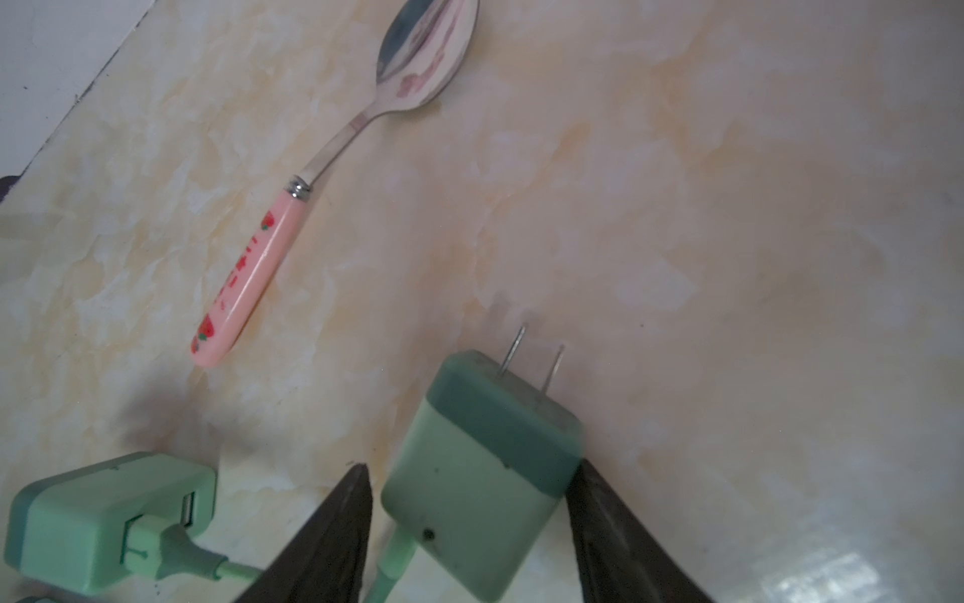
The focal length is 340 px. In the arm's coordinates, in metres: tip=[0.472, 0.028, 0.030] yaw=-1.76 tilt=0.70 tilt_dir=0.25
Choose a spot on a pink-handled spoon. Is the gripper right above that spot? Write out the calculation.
Pink-handled spoon: pixel (271, 262)
Going straight down, the gripper lands at: (472, 482)
Gap right in the picture ≈ -0.084 m
Gap up in the picture ≈ 0.066 m
Picture right, in the arm's axes = (cos(yaw), sin(yaw)) = (cos(-1.76), sin(-1.76)) = (-0.188, -0.982)
Picture up, in the arm's axes = (-sin(yaw), cos(yaw)) = (0.982, -0.188)
Move = gap right * picture right + gap up * picture up = -0.084 * (-0.188, -0.982) + 0.066 * (0.982, -0.188) = (0.081, 0.070) m
Target = tip + move = (0.472, 0.028) + (0.081, 0.070) = (0.553, 0.098) m
Distance to move = sqrt(0.081^2 + 0.070^2) = 0.107 m
Lined up (within 0.02 m)? 0.107 >= 0.02, so no
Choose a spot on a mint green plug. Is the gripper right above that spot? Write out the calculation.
Mint green plug: pixel (109, 522)
Going straight down, the gripper lands at: (472, 482)
Gap right in the picture ≈ -0.117 m
Gap up in the picture ≈ -0.019 m
Picture right, in the arm's axes = (cos(yaw), sin(yaw)) = (cos(-1.76), sin(-1.76)) = (-0.188, -0.982)
Picture up, in the arm's axes = (-sin(yaw), cos(yaw)) = (0.982, -0.188)
Move = gap right * picture right + gap up * picture up = -0.117 * (-0.188, -0.982) + (-0.019) * (0.982, -0.188) = (0.003, 0.118) m
Target = tip + move = (0.472, 0.028) + (0.003, 0.118) = (0.475, 0.146) m
Distance to move = sqrt(0.003^2 + 0.118^2) = 0.118 m
Lined up (within 0.02 m)? 0.118 >= 0.02, so no
